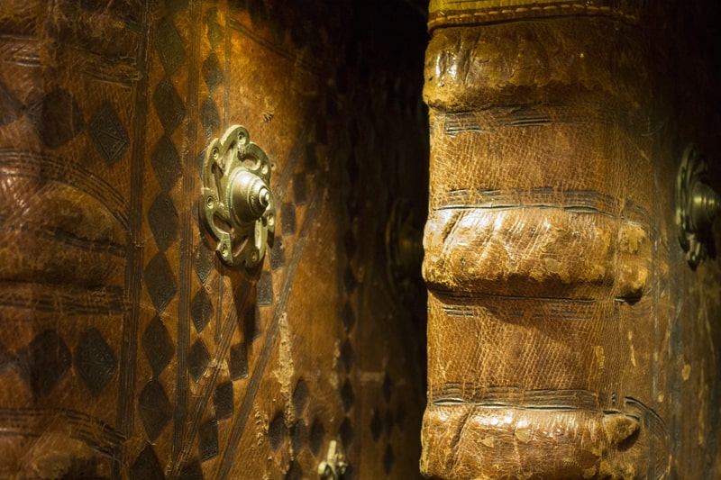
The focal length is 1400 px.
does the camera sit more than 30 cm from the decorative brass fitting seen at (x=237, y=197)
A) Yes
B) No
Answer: A
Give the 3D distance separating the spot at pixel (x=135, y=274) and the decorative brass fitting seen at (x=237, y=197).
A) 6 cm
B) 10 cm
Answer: A
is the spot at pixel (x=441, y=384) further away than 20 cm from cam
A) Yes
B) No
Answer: A
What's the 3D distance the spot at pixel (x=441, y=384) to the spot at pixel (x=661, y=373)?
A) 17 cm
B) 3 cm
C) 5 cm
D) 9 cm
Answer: D
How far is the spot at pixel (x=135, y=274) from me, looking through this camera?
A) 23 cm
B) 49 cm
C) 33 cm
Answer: B
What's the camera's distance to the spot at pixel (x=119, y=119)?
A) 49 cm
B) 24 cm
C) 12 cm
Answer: A
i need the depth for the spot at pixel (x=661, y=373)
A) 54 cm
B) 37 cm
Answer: A
